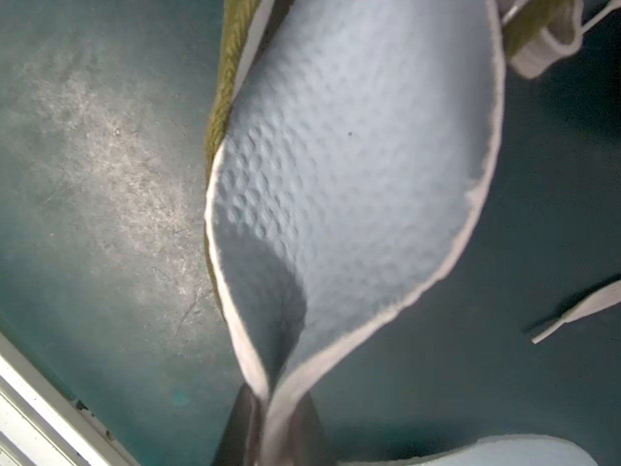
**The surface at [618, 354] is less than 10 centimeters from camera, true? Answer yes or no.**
no

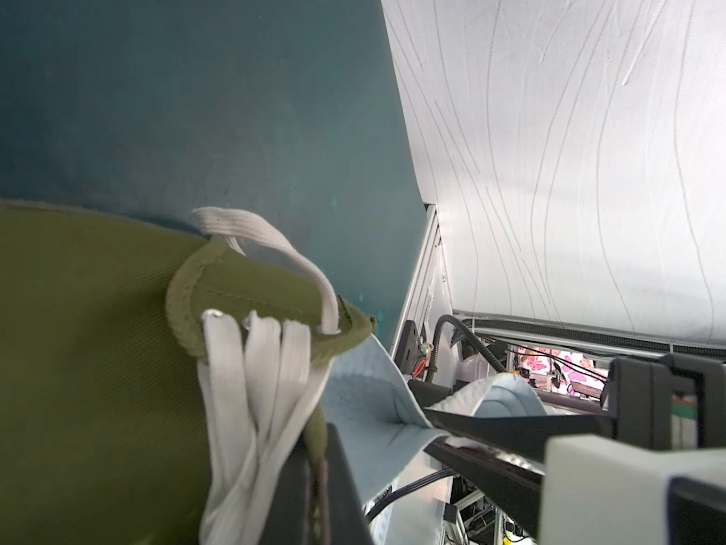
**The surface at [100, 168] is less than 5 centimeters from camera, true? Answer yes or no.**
no

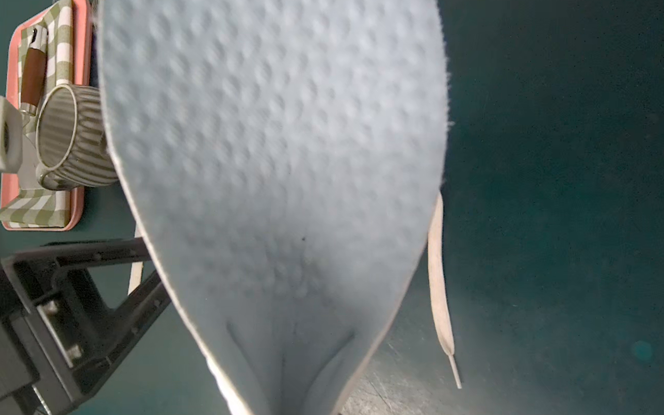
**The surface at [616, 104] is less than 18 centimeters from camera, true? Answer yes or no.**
no

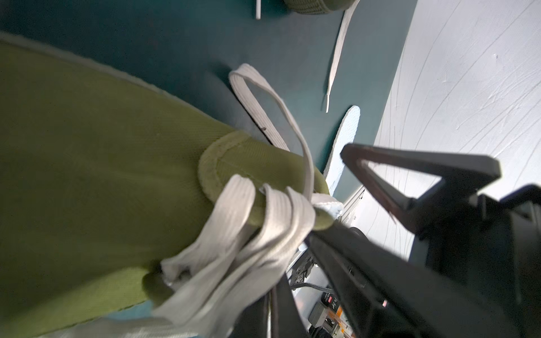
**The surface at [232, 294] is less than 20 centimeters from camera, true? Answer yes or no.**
yes

